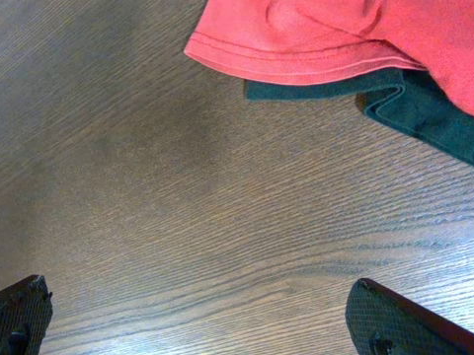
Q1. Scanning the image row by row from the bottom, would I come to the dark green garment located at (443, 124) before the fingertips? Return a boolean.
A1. false

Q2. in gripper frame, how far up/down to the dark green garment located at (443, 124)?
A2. up: 2.3cm

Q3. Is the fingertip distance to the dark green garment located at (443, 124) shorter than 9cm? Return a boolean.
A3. false

